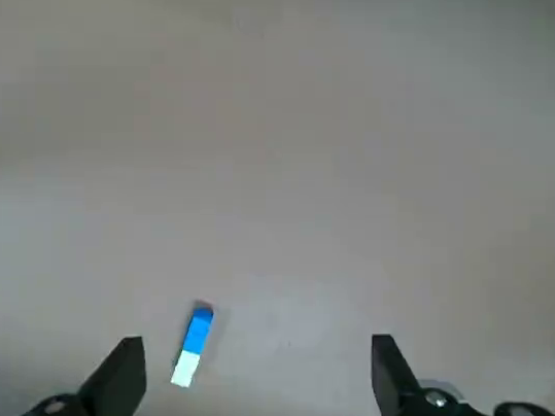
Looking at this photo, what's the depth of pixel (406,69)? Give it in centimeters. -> 38.7 cm
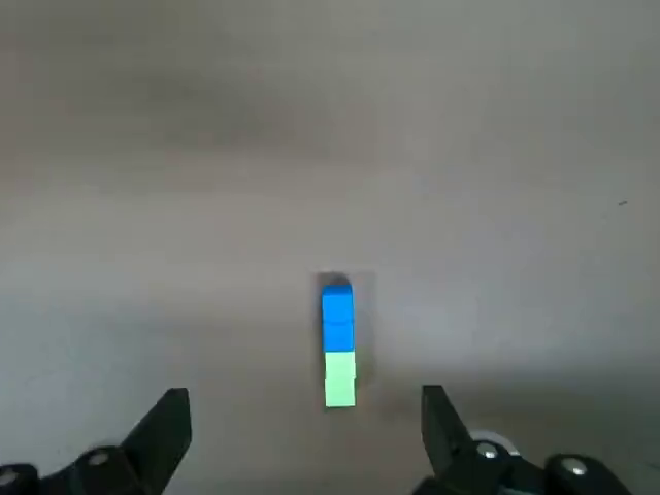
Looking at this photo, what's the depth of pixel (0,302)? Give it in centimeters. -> 27.5 cm
